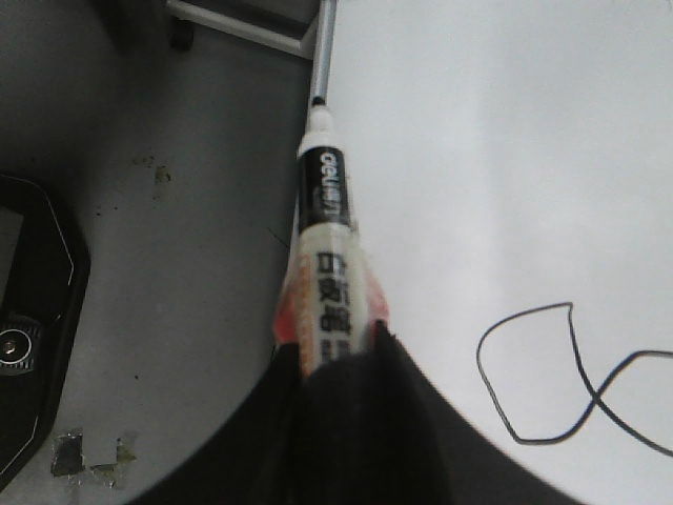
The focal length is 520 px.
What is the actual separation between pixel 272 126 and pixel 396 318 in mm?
904

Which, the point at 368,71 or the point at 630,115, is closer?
the point at 630,115

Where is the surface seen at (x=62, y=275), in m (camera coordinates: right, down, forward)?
(-0.461, 0.059, 0.889)

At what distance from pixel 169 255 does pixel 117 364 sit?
9.00 inches

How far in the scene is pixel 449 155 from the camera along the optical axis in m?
0.356

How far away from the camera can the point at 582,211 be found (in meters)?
0.297

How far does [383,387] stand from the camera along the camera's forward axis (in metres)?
0.095

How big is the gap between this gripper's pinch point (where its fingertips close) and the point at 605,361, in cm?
21.2

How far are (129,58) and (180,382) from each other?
668 mm

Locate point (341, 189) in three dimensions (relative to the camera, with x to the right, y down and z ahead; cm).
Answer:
(0.2, -1.3, 13.6)

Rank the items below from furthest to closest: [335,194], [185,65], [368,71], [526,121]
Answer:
[185,65], [368,71], [526,121], [335,194]

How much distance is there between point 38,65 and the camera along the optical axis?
3.320ft

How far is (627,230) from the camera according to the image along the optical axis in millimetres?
281

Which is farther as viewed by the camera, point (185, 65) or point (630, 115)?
point (185, 65)

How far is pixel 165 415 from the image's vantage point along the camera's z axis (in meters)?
1.007

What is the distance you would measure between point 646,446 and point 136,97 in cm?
106.6

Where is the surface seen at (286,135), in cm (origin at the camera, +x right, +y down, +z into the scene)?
(-10.7, -24.2, 119.2)

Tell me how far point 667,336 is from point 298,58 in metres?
1.104

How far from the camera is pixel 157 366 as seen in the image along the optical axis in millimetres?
1013

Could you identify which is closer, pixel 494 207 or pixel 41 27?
pixel 494 207

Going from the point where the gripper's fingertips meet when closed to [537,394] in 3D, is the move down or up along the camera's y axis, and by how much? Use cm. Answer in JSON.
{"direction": "down", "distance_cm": 5.3}

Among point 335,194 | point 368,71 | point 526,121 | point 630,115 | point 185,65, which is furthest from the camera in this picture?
point 185,65

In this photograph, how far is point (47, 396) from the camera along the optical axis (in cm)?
86.7

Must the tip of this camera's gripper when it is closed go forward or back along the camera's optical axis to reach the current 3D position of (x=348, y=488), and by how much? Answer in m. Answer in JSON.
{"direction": "back", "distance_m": 0.029}

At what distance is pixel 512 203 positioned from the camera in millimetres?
321

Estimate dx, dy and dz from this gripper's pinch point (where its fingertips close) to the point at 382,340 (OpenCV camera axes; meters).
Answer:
(0.008, -0.010, -0.005)

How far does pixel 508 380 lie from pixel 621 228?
0.104 m
